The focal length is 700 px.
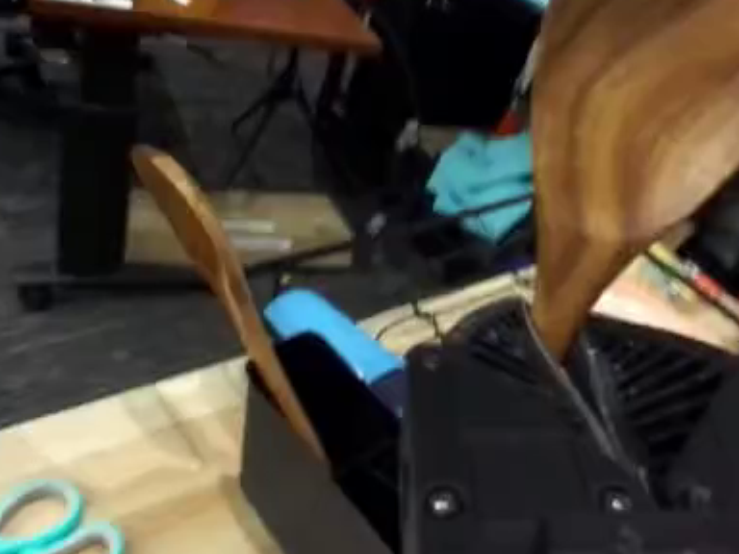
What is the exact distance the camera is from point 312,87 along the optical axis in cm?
300.1

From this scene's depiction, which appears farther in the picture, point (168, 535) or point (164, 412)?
point (164, 412)

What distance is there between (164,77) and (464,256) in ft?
4.712

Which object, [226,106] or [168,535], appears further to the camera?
[226,106]

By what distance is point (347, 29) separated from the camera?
151.2 centimetres

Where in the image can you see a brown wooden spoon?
(662,93)

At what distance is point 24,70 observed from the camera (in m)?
2.367

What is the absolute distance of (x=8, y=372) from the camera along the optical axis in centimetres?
151.3

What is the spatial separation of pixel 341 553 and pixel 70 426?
0.218 meters

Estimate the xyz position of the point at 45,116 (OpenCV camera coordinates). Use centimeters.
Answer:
(-105.6, -52.5, 232.1)

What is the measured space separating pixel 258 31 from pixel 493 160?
1.004 m

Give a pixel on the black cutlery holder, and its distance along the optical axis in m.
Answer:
(310, 464), 0.328 m

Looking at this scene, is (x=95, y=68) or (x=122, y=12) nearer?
(x=122, y=12)

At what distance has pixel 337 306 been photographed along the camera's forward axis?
76.13 inches

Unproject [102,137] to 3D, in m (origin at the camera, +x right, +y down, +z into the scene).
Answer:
(-0.539, -0.283, 1.437)

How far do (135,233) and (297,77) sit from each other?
0.758m

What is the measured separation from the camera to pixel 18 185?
200.2 cm

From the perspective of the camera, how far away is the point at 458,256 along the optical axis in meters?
2.136

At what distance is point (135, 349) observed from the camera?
1.651 m
